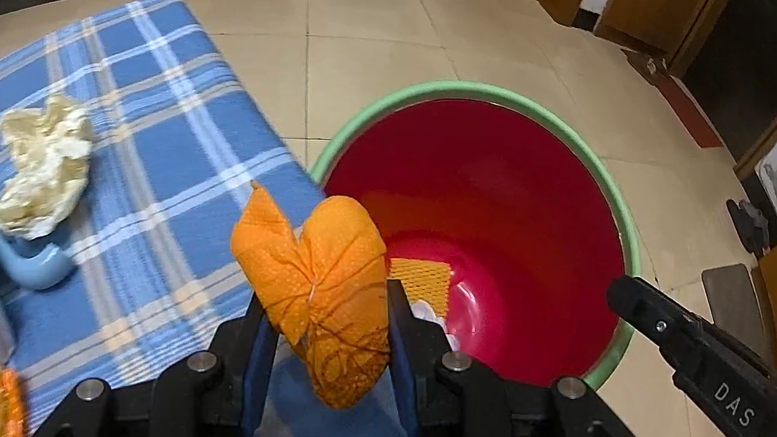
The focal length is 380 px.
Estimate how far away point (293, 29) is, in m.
1.283
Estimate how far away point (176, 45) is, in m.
0.257
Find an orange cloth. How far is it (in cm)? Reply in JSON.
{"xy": [320, 283], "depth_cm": 9.8}
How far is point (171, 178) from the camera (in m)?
0.187
